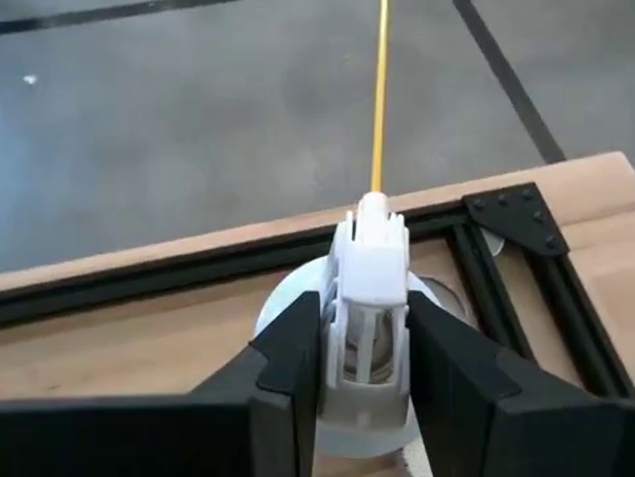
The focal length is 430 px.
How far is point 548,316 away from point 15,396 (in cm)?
36.3

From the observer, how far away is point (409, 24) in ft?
5.18

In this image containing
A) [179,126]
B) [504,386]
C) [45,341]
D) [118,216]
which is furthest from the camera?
[179,126]

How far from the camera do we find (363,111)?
1.40 meters

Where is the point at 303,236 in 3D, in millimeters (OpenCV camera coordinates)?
(-10, -1, 312)

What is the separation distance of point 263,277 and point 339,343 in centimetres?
23.2

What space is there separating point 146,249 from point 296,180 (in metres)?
0.98

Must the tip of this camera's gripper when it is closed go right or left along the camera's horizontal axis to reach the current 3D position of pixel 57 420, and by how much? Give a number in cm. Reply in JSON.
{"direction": "left", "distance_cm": 3.5}

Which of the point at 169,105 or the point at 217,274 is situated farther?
the point at 169,105

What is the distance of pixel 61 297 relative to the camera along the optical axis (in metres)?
0.29

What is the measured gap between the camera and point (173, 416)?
1.38 inches

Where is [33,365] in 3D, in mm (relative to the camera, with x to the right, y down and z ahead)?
(-190, 85, 291)

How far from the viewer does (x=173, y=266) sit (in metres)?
0.31

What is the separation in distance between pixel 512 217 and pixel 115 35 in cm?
171.1

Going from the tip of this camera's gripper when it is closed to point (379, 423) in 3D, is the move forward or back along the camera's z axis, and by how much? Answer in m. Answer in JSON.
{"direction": "back", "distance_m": 0.018}

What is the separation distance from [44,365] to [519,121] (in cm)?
144.5

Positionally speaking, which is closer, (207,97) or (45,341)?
(45,341)

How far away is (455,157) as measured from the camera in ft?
4.30

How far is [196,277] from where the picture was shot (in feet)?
1.00

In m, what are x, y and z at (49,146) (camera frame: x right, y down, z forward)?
(-0.844, -0.290, 1.364)

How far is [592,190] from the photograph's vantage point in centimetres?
33.1

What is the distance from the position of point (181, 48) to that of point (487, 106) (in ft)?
3.56

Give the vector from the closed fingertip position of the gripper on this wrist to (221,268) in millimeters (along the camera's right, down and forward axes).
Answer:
(-82, 3, 197)

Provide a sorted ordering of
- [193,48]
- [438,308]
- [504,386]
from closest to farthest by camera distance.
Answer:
[504,386]
[438,308]
[193,48]

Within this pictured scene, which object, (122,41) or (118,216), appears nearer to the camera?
(118,216)

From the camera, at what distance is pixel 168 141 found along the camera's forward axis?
136.0 cm

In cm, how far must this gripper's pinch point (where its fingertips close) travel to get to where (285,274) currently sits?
21.0
